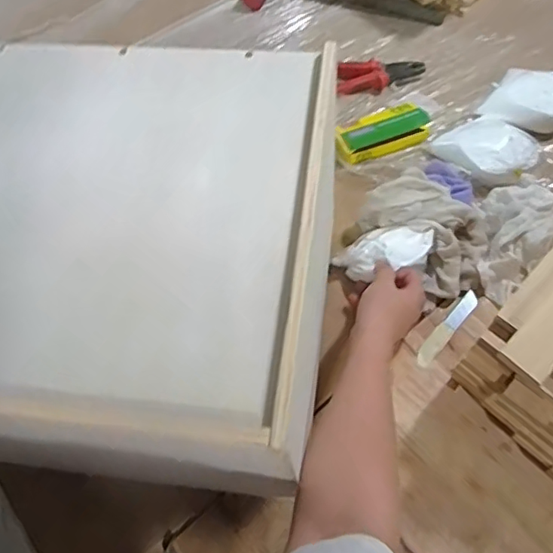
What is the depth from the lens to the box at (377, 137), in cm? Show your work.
Opposite edges: (335, 147), (430, 117)
Real size parallel to the image plane ≈ 14.0 cm
Apparent size = √((430 − 335)² + (147 − 117)²) = 100 px
Focal length ≈ 560 px
Distance from the camera = focal length × real size / apparent size = 560 × 14.0 / 100 = 78.4 cm
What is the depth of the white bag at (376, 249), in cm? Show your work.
Opposite edges: (331, 263), (434, 240)
Real size parallel to the image plane ≈ 12.7 cm
Apparent size = √((434 − 331)² + (263 − 240)²) = 106 px
Distance from the camera = focal length × real size / apparent size = 560 × 12.7 / 106 = 67.1 cm
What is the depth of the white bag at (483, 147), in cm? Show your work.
Opposite edges: (436, 137), (515, 182)
Real size parallel to the image plane ≈ 12.2 cm
Apparent size = √((515 − 436)² + (182 − 137)²) = 91 px
Distance from the camera = focal length × real size / apparent size = 560 × 12.2 / 91 = 75.1 cm
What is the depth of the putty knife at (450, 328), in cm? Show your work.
Opposite edges: (475, 293), (417, 364)
Real size parallel to the image plane ≈ 10.6 cm
Apparent size = √((475 − 417)² + (364 − 293)²) = 92 px
Distance from the camera = focal length × real size / apparent size = 560 × 10.6 / 92 = 64.5 cm
